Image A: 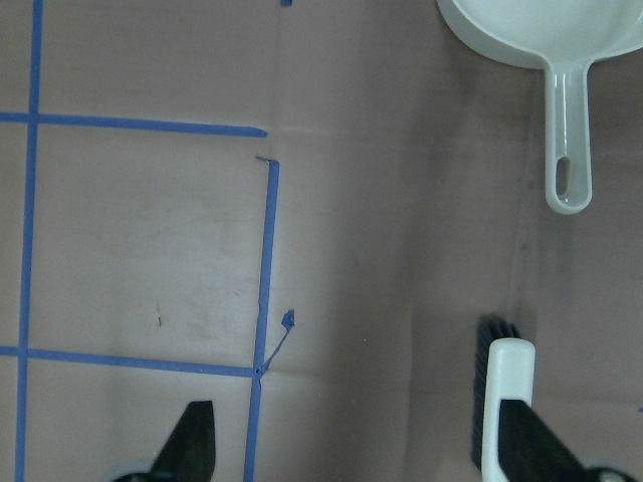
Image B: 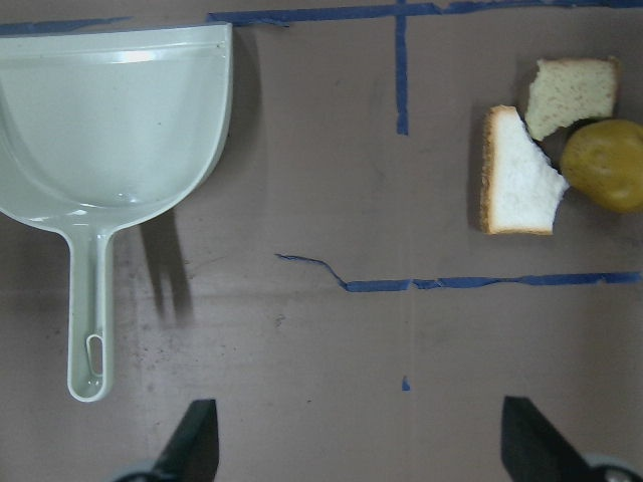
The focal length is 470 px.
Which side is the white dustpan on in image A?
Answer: right
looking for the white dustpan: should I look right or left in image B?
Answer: left
